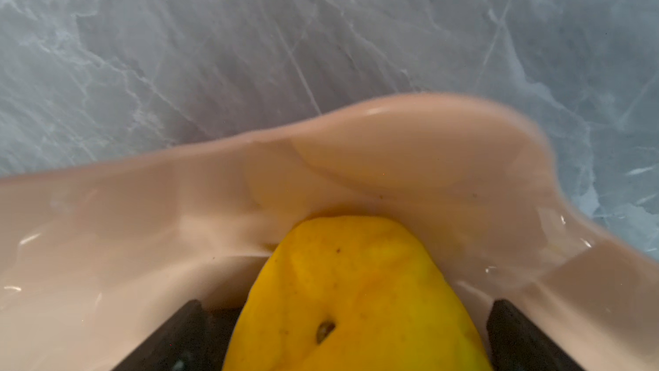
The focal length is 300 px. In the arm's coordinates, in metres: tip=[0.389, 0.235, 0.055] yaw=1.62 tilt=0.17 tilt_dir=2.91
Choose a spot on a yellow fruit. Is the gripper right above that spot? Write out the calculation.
Yellow fruit: at (351, 289)
Where the gripper would land: (344, 238)
Gap right in the picture ≈ 0.000 m
Gap up in the picture ≈ 0.022 m (as if seen from straight overhead; perspective puts the point's pixel below the landing spot)
Picture right, in the arm's axes = (cos(yaw), sin(yaw)) = (cos(1.62), sin(1.62)) = (-0.049, 0.999)
Picture up, in the arm's axes = (-sin(yaw), cos(yaw)) = (-0.999, -0.049)
Move = gap right × picture right + gap up × picture up = 0.000 × (-0.049, 0.999) + 0.022 × (-0.999, -0.049) = (-0.022, -0.001) m
New position = tip + move = (0.389, 0.235) + (-0.022, -0.001) = (0.367, 0.234) m
Length of the move = √((-0.022)² + (-0.001)²) = 0.022 m
Lined up (within 0.02 m)? 0.022 ≥ 0.02, so no
